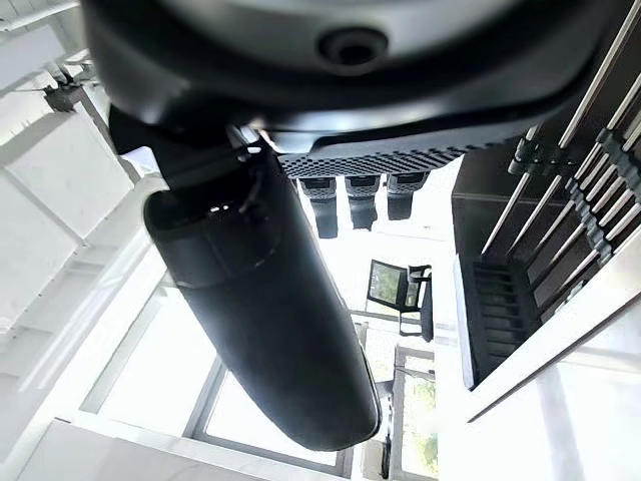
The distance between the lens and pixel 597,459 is 145 millimeters.
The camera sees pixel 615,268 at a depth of 150 millimeters.
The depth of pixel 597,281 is 161 millimeters.
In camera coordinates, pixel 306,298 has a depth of 67 millimeters.
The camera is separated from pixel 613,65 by 229 millimeters.
